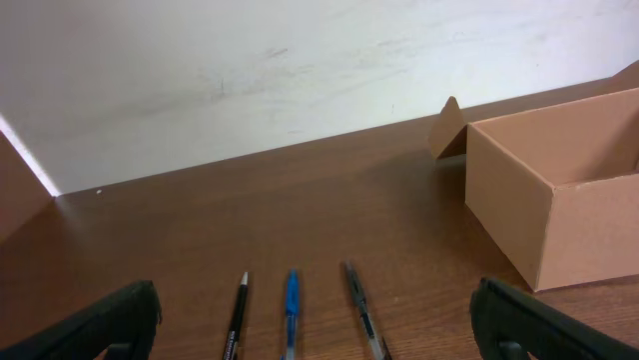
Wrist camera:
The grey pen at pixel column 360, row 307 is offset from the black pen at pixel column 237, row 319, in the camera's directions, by 11.1 cm to the right, 1.7 cm up and 1.4 cm back.
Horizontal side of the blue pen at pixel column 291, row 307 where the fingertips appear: right
